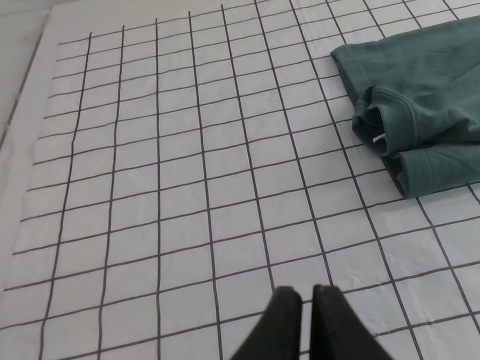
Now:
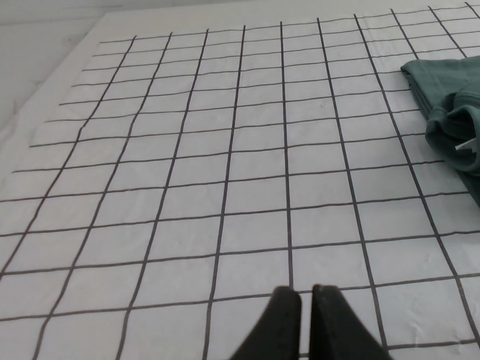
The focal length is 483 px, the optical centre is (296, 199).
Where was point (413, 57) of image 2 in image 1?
[340, 39]
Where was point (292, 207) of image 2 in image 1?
[260, 196]
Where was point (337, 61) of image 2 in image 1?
[277, 49]
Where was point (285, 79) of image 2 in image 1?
[235, 72]
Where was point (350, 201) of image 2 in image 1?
[302, 187]
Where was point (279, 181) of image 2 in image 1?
[246, 175]
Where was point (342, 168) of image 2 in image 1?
[293, 158]
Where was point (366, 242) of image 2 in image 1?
[316, 219]
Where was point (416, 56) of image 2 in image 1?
[343, 37]
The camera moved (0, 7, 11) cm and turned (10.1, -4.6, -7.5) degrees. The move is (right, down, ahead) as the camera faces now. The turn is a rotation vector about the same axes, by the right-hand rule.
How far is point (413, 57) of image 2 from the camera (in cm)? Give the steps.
Same point in image 1: (340, 39)
Lens distortion: small
Without the rotation = (340, 39) rotated by (-10.1, 4.6, 7.5) degrees = (391, 137)
Shift in y = 137 − 57 = 80 px
Pixels from centre = 137 − 199 = -62 px
Depth = (focal length × move down − pixels from centre × move ahead) ÷ shift = (483 × 7 − (-62) × 11) ÷ 80 = (3381 − (-682)) ÷ 80 = 4063 ÷ 80 = 50.8 cm
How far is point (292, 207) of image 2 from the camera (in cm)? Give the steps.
Same point in image 1: (260, 196)
Lens distortion: small
Without the rotation = (260, 196) rotated by (-10.1, 4.6, 7.5) degrees = (294, 279)
Shift in y = 279 − 207 = 72 px
Pixels from centre = 279 − 199 = 80 px
Depth = (focal length × move down − pixels from centre × move ahead) ÷ shift = (483 × 7 − 80 × 11) ÷ 72 = (3381 − 880) ÷ 72 = 2501 ÷ 72 = 34.7 cm
